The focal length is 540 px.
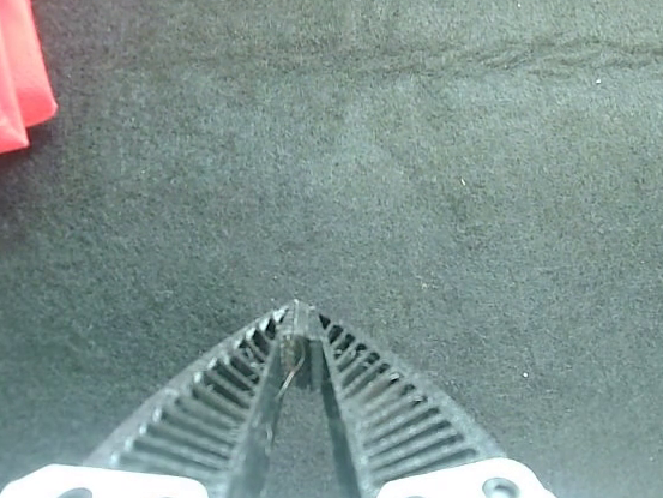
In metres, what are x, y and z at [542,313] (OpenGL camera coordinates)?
(0.074, -0.023, -0.194)

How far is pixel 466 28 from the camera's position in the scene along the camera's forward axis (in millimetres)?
215

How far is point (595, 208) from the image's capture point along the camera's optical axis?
8.17 inches

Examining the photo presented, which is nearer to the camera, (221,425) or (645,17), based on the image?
(221,425)

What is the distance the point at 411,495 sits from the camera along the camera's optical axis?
77mm

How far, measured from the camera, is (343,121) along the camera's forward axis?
0.198 metres

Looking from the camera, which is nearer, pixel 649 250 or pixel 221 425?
pixel 221 425

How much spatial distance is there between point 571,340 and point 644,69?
4.77 inches

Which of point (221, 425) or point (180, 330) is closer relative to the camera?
point (221, 425)

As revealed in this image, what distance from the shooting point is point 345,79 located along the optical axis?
0.202 metres

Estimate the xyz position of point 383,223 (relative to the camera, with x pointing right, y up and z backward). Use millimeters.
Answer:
(18, 9, -192)

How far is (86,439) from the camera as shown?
16.1 cm

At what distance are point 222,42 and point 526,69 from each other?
119 millimetres

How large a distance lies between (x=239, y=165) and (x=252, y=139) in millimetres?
11

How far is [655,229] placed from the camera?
21.0 cm

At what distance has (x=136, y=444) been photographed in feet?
0.288

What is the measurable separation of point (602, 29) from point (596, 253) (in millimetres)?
98

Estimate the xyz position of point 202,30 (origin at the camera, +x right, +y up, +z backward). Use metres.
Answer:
(-0.047, 0.080, -0.197)

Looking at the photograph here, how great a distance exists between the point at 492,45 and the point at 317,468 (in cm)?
16.9

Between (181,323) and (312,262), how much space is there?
4.7 centimetres

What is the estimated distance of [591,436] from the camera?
0.612 feet
